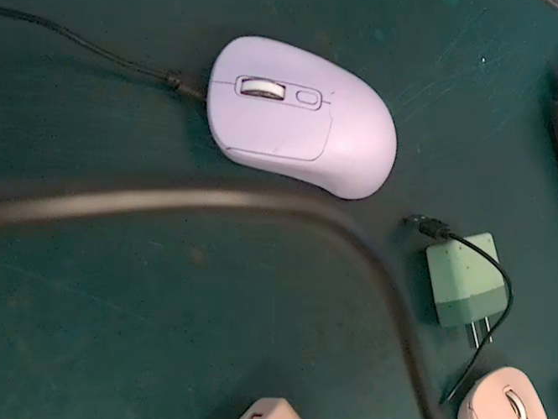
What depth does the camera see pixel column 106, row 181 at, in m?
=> Looks like 0.250 m.
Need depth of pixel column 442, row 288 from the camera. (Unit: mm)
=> About 317 mm from the camera.
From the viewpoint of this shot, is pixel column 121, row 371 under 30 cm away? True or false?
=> True.
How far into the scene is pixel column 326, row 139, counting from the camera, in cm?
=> Approximately 27.2 cm.
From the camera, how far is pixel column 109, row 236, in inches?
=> 10.0 in or so.
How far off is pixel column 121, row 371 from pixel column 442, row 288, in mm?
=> roughly 163 mm
